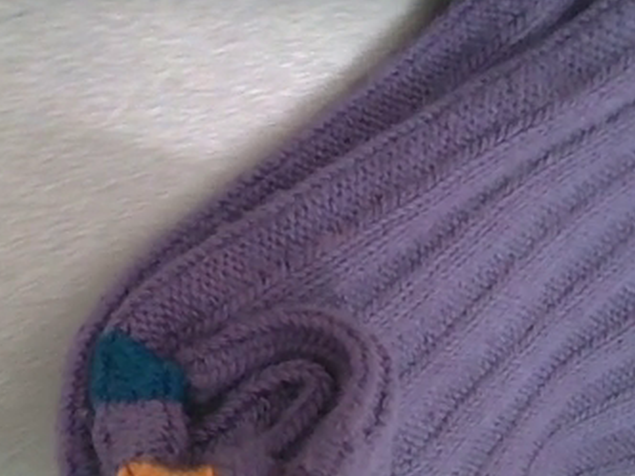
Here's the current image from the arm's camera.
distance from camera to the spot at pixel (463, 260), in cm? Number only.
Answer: 11.6
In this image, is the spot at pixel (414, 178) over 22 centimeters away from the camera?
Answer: No
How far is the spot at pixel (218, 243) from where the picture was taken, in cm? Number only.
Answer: 9.5
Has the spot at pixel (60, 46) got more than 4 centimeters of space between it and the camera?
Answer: Yes
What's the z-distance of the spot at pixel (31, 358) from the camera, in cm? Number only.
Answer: 8.9
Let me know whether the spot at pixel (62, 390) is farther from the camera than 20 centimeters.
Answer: No
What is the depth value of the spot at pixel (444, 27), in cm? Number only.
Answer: 10.6
